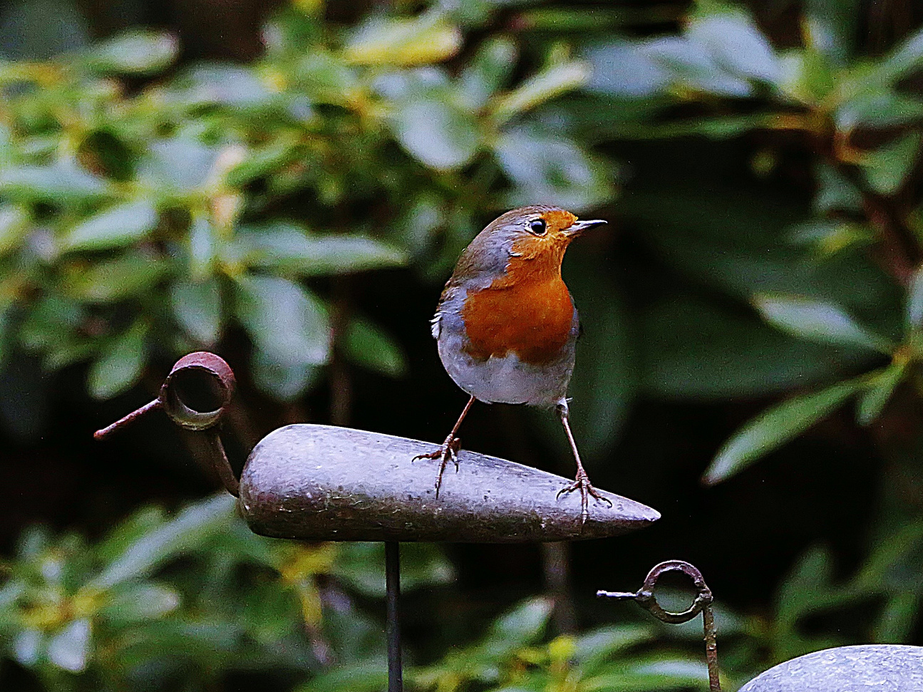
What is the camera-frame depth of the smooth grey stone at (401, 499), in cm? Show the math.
Edges: (239, 501), (660, 514)
Actual size across the view ≈ 19.7 cm
Size in the image = sqrt((660 - 239)^2 + (514 - 501)^2) = 421 px
Focal length ≈ 18280 px
Distance = focal length * actual size / size in the image = 18280 * 19.7 / 421 = 855.4 cm
